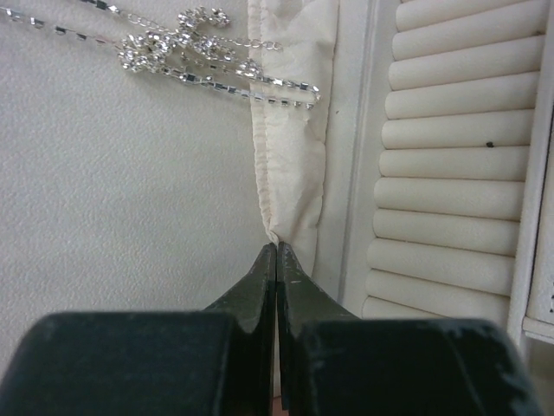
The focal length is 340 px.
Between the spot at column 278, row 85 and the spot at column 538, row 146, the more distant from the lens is the spot at column 278, row 85.
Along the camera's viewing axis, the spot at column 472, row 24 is 131 mm out.
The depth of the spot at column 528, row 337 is 113 mm.
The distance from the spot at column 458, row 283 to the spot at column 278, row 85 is 105 mm.
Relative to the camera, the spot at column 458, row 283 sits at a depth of 130 mm.
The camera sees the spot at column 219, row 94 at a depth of 131 mm.
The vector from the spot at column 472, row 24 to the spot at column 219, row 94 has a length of 103 mm.
